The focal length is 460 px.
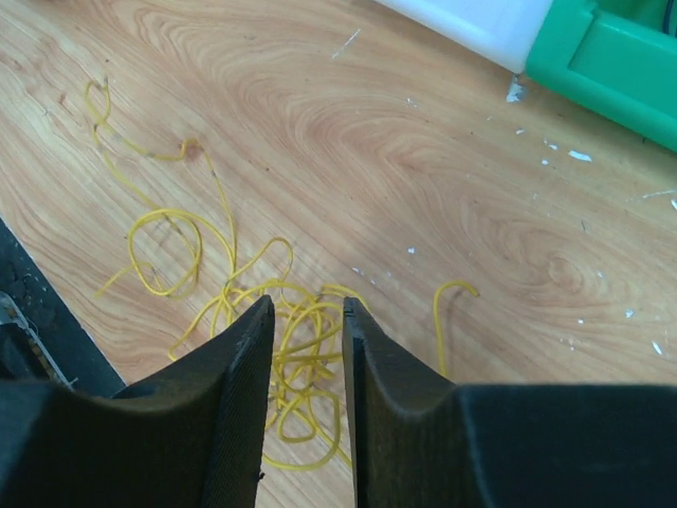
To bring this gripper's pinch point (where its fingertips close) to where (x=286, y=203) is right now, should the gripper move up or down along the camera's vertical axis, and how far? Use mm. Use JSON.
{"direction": "up", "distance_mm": 44}

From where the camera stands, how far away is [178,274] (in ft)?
0.78

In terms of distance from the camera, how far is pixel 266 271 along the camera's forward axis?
22.0 centimetres

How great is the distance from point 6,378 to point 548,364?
27.7 centimetres

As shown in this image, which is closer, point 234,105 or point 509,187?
point 509,187

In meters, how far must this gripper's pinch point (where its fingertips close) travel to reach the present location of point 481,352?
0.07

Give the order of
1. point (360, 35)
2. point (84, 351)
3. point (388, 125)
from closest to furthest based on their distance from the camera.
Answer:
point (388, 125) < point (360, 35) < point (84, 351)

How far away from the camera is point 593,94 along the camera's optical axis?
0.16 metres

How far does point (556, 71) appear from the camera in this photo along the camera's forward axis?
6.52 inches

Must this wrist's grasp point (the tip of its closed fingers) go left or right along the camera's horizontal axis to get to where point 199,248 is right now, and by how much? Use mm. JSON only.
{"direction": "left", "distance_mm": 63}

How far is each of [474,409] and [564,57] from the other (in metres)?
0.17

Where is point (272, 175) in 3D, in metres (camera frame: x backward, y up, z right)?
(-0.235, 0.041, -0.034)

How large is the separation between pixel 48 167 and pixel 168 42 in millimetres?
115

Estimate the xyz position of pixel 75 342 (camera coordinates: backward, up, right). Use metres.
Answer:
(-0.269, -0.053, -0.159)

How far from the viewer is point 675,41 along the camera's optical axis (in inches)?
5.63

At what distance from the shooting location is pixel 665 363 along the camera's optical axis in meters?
0.16

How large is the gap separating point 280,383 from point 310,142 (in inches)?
4.70

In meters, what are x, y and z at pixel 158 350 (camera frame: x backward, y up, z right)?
(-0.227, -0.049, -0.091)

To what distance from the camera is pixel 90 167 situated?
0.926 ft

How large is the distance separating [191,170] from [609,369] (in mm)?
219

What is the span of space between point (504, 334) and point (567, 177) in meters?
0.07

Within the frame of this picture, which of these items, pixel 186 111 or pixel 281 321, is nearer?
pixel 281 321

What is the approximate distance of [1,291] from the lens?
1.000 feet

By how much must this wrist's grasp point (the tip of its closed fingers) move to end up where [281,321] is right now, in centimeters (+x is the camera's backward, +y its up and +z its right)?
(-6.1, -1.2, -1.7)

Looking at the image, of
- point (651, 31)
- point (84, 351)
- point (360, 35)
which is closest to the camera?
point (651, 31)

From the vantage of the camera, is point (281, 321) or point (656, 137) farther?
point (281, 321)

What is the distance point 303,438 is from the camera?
0.19 metres
